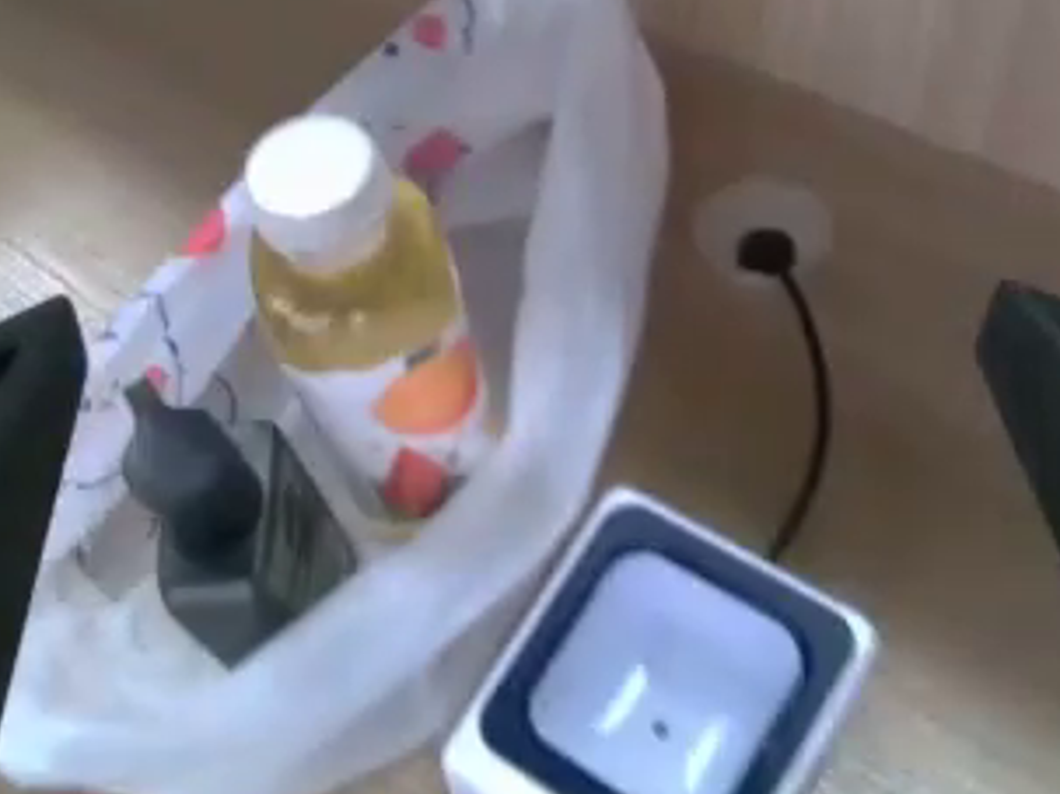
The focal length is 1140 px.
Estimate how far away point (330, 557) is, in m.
0.412
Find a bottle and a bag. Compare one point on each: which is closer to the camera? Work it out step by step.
Bottle: pixel (358, 302), depth ≈ 33.5 cm
Bag: pixel (505, 96), depth ≈ 48.7 cm
Comparison: 33.5 < 48.7
Closer: bottle
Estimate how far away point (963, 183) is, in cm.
50.8
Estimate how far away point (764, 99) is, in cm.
55.3
